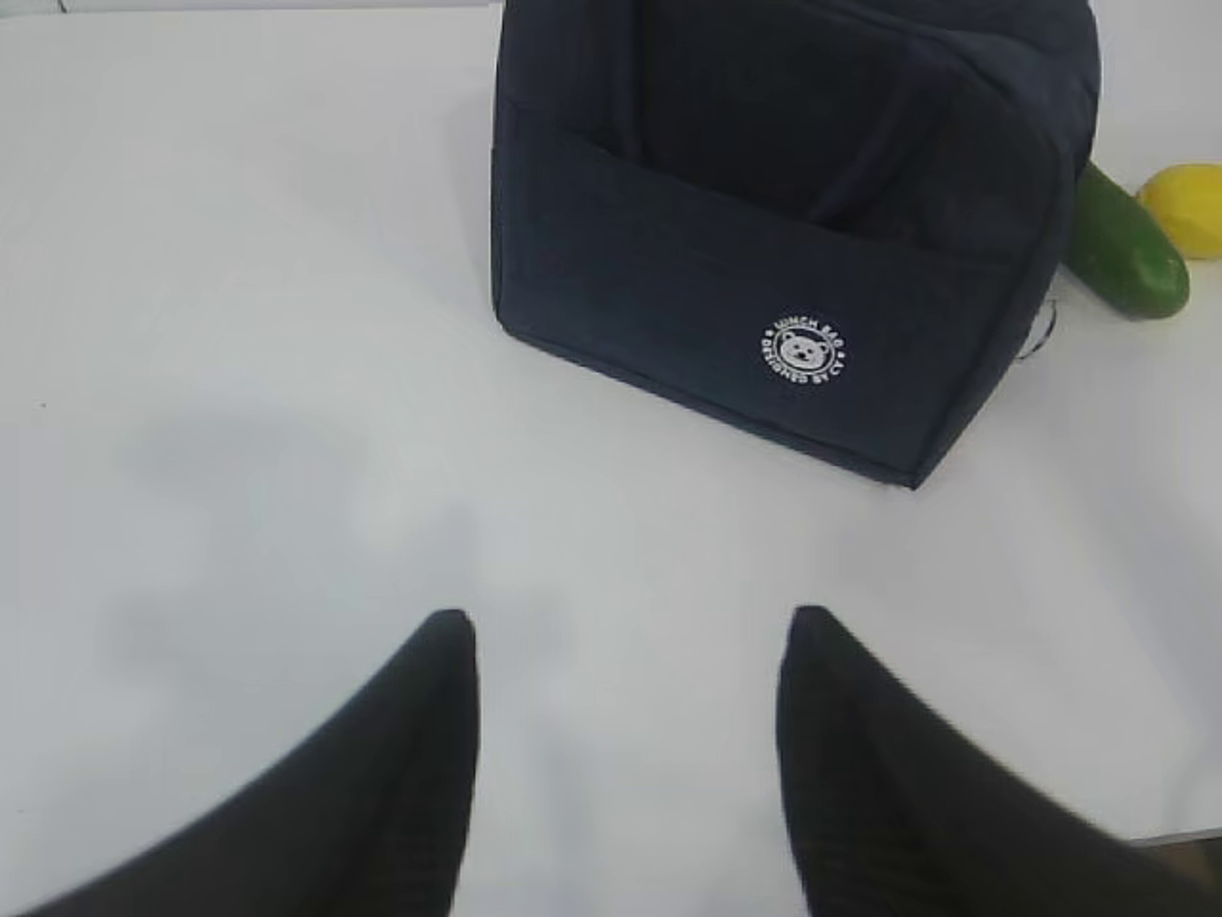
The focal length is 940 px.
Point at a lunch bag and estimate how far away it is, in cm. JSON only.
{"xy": [802, 213], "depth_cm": 34.2}
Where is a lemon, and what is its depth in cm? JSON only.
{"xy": [1188, 209], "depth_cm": 51.8}
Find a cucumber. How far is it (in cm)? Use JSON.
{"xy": [1127, 251], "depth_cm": 48.3}
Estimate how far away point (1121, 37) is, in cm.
66.7
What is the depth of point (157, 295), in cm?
46.3
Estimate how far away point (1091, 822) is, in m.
0.341
